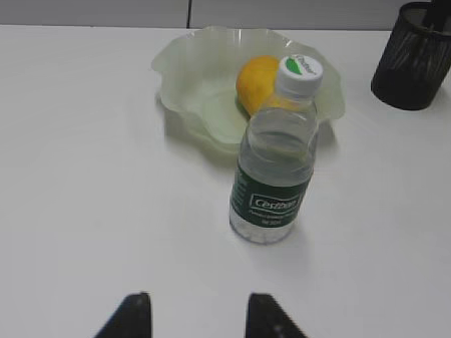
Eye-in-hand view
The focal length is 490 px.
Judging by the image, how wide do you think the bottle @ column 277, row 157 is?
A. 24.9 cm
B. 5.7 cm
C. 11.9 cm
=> B. 5.7 cm
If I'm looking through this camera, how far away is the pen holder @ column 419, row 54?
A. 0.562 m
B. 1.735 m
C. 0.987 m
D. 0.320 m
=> A. 0.562 m
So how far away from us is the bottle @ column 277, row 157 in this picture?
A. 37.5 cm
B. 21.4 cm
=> A. 37.5 cm
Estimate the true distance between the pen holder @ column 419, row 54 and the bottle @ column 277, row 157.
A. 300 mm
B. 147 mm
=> A. 300 mm
